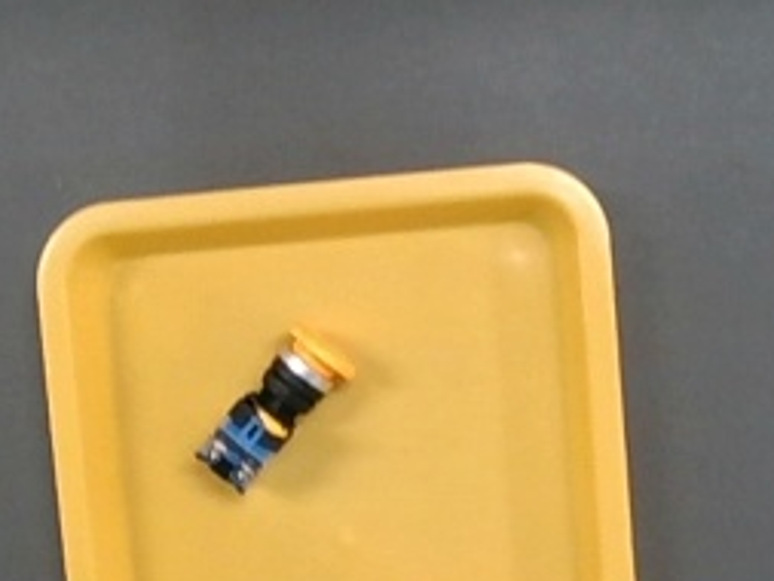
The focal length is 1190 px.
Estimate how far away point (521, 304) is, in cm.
56.4
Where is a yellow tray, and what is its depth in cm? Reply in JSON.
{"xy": [457, 487], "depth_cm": 57.2}
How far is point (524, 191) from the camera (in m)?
0.536
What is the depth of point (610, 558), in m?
0.552
